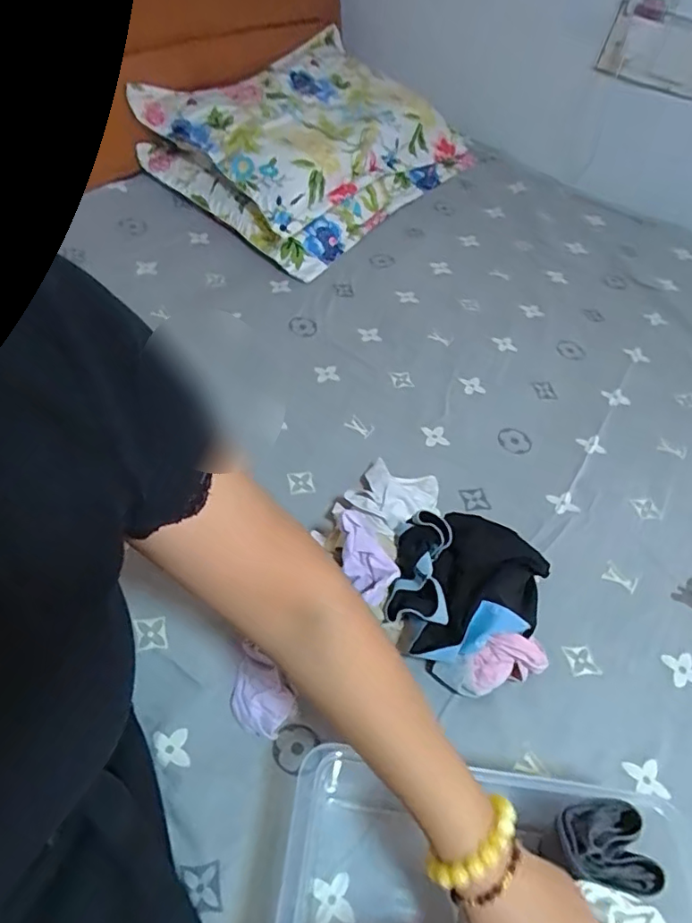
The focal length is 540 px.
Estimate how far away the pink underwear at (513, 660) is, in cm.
60.9
